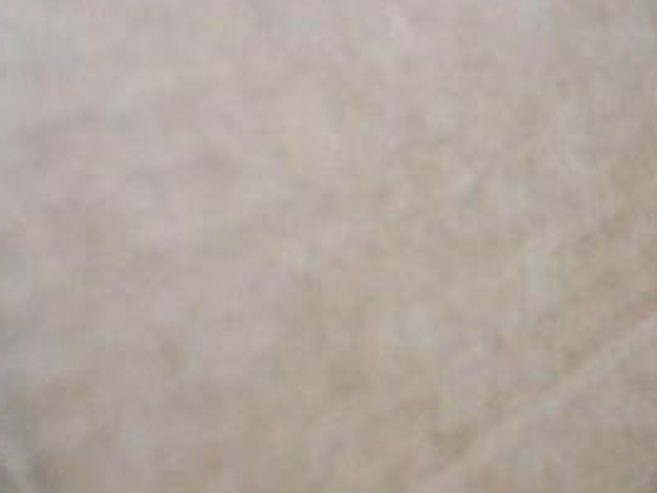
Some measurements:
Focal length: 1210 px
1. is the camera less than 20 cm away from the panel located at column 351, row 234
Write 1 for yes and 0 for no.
1
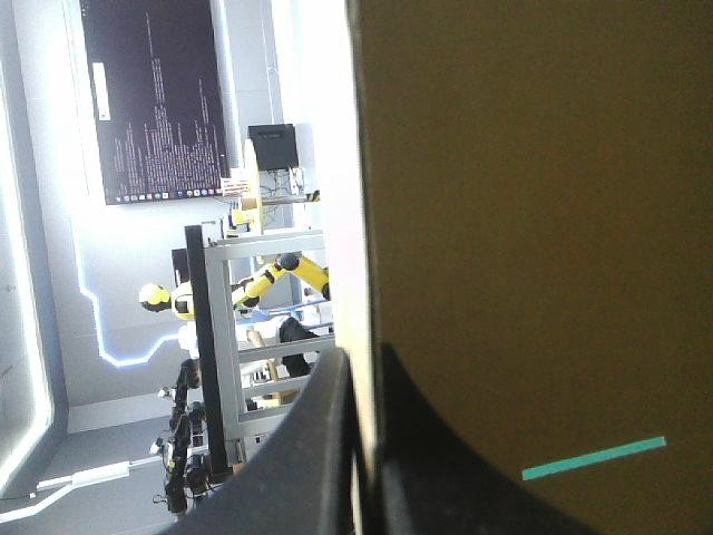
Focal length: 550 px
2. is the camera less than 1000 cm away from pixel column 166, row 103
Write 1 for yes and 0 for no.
1
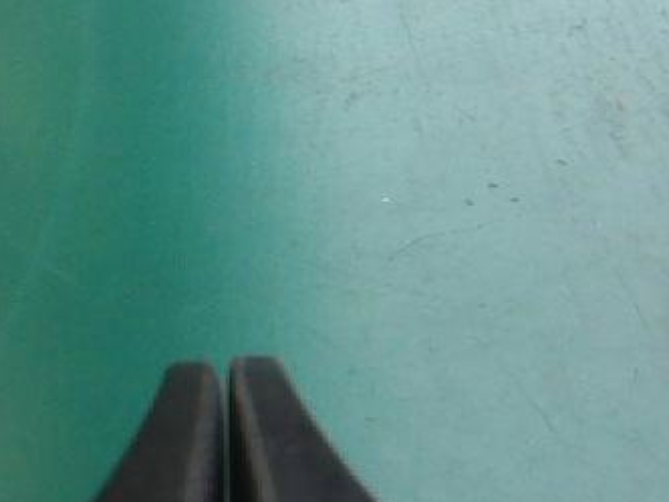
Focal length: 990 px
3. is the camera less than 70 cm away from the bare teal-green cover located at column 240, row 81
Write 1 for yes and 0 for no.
1
